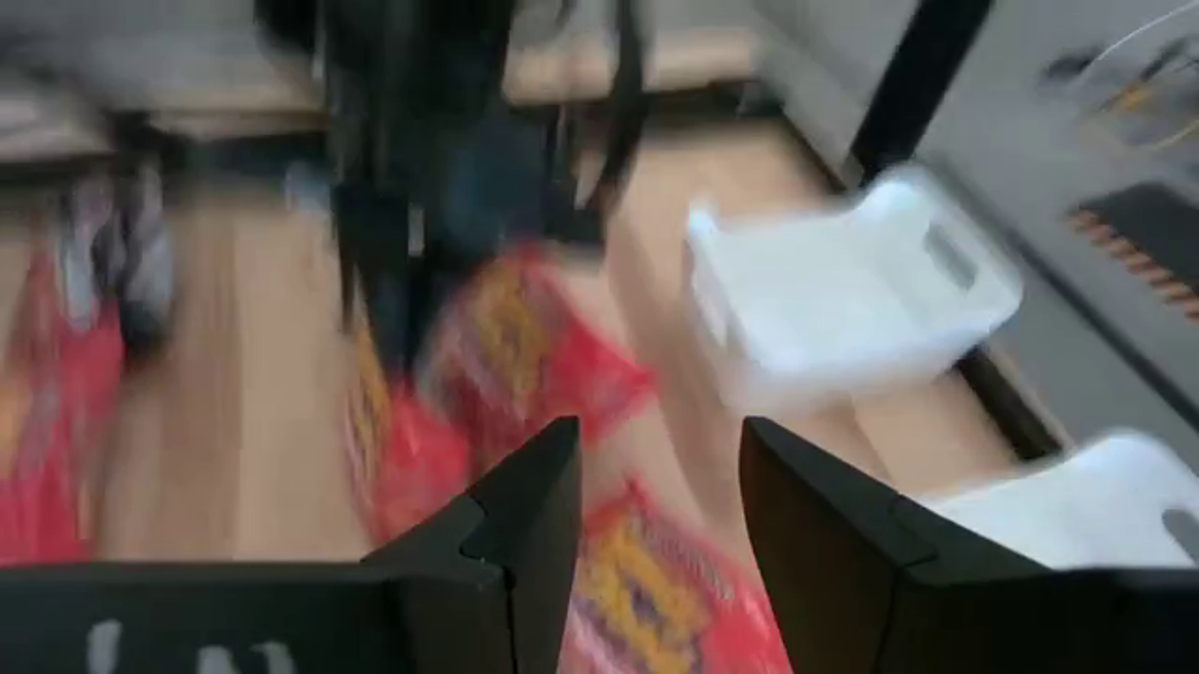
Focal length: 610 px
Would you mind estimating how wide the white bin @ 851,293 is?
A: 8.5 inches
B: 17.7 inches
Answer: A
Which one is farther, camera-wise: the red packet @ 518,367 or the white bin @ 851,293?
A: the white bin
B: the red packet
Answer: A
